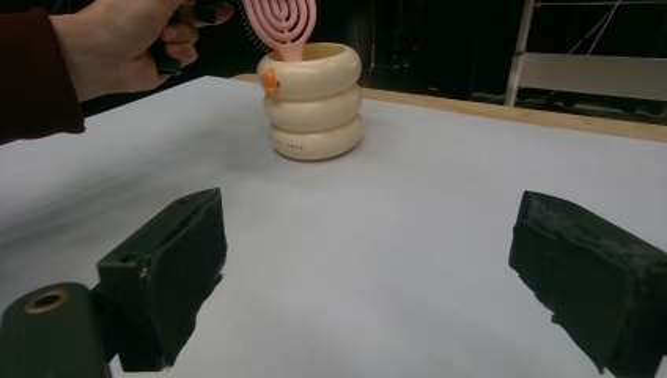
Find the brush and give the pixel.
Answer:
[280,19]

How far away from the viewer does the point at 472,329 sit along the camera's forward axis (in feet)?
0.600

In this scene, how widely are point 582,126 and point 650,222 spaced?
0.694 ft

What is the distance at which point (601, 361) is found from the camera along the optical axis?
6.4cm

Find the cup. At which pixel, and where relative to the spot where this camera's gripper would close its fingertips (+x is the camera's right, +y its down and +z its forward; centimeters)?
[315,101], offset (-2.5, -8.7, 20.3)

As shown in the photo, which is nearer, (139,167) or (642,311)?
(642,311)

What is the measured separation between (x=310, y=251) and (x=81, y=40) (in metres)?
0.221

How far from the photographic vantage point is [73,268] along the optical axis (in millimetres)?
249

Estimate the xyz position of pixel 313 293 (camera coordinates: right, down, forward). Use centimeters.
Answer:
(-1.2, 6.5, 21.2)

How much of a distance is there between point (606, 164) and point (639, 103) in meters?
1.865

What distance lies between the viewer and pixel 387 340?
18.2 cm

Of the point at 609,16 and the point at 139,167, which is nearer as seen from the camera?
the point at 139,167

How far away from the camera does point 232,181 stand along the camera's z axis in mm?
332

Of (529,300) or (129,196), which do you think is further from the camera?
(129,196)

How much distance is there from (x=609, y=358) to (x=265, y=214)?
0.246 meters

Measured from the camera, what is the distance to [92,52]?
247mm

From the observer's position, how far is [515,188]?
0.932 ft

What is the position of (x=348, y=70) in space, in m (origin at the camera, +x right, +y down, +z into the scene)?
(0.014, -0.109, 0.314)

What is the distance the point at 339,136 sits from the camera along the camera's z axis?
33.9cm
